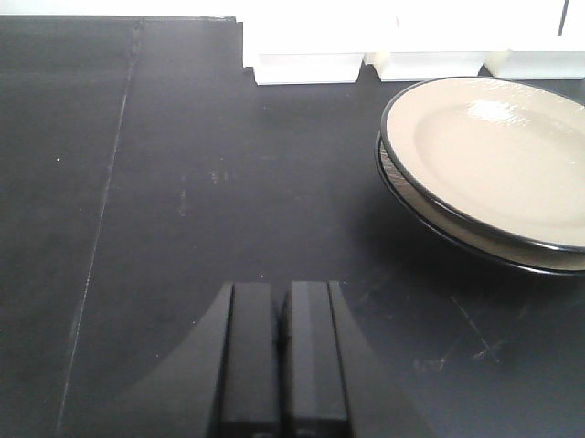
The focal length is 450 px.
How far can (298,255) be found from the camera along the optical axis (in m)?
0.371

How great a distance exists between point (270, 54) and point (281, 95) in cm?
5.1

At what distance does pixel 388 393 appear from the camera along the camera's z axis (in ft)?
0.260

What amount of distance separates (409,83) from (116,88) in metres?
0.364

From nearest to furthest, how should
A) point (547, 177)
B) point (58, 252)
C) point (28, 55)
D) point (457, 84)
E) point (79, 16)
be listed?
point (58, 252), point (547, 177), point (457, 84), point (28, 55), point (79, 16)

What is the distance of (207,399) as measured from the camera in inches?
2.85

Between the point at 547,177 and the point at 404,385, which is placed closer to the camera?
the point at 404,385

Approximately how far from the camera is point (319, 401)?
0.080 meters

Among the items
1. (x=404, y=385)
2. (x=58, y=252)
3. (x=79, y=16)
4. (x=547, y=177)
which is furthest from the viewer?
(x=79, y=16)

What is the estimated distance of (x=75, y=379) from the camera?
0.954ft

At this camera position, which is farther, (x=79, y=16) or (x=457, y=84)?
(x=79, y=16)

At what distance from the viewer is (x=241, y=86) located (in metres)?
0.559

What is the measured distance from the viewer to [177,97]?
0.533 m

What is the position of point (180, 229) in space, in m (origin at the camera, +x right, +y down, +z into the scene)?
(-0.086, 0.025, 0.385)

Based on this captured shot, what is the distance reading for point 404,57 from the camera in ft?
1.820

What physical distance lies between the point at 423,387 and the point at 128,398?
269 millimetres

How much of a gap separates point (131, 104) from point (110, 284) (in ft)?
0.815

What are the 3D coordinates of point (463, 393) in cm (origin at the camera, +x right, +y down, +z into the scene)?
(11.8, 12.6, 29.7)

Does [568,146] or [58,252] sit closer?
[58,252]

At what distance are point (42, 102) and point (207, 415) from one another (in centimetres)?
53.1

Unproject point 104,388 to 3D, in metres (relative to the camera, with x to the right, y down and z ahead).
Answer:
(-0.112, 0.119, 0.288)

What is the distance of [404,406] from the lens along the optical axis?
7.7 cm

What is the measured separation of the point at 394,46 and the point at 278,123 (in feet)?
0.543
